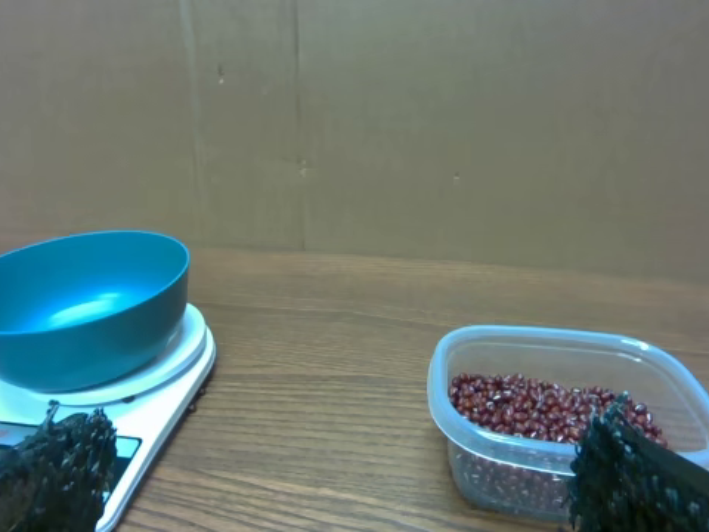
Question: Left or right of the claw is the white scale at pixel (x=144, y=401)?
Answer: left

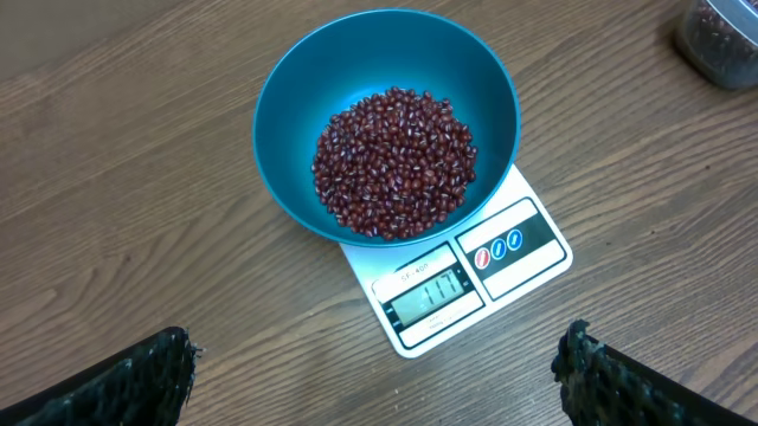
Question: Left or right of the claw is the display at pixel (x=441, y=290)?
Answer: right

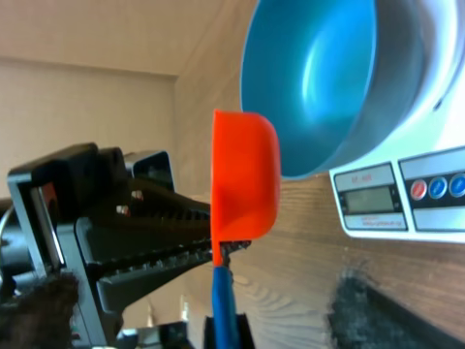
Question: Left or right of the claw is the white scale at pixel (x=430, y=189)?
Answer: right

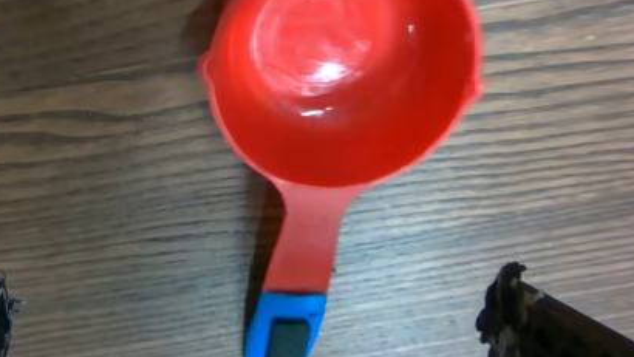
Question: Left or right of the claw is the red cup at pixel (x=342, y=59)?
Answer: right

